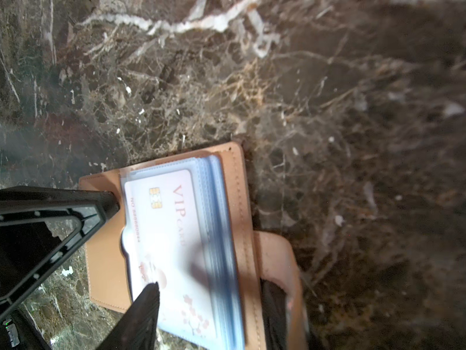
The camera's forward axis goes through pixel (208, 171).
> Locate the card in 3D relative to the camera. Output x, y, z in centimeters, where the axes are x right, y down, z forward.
(-2.6, 3.5, 11.2)
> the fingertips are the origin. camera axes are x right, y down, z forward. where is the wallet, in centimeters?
(2.8, -1.6, -0.3)
